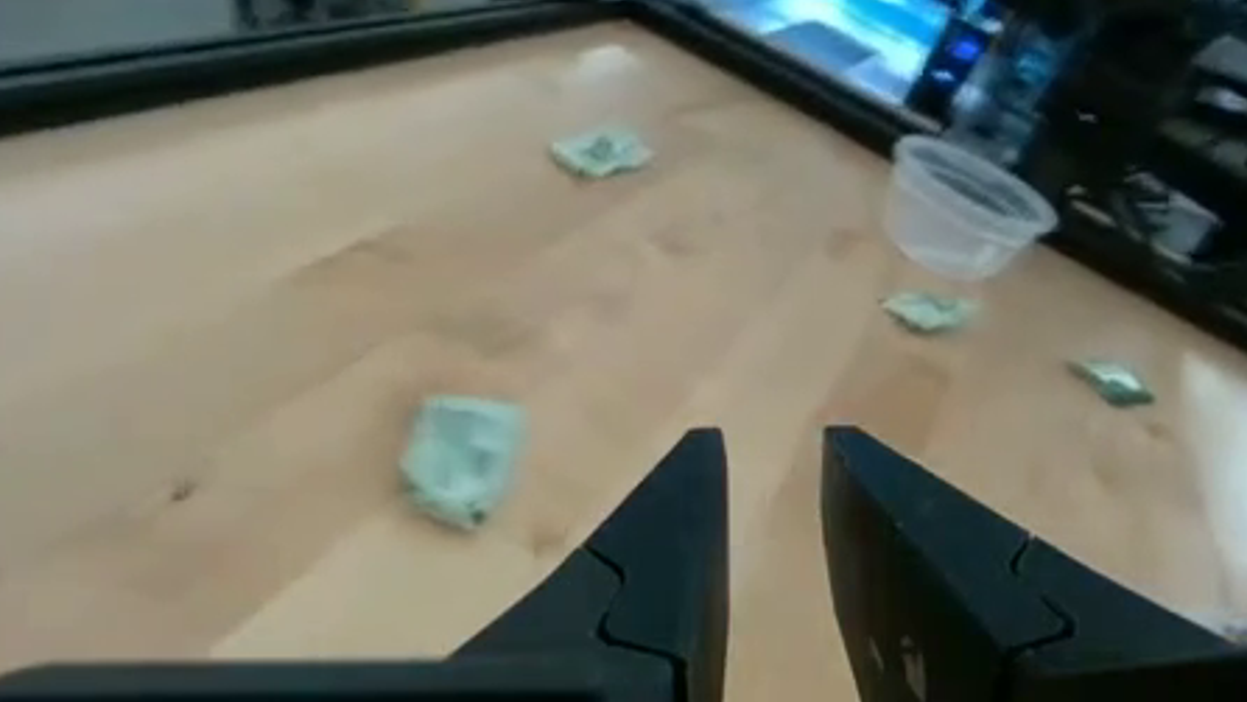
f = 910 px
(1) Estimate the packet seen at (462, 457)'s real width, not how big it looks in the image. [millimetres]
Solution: About 33 mm.
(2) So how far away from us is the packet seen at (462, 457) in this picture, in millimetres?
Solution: About 280 mm.
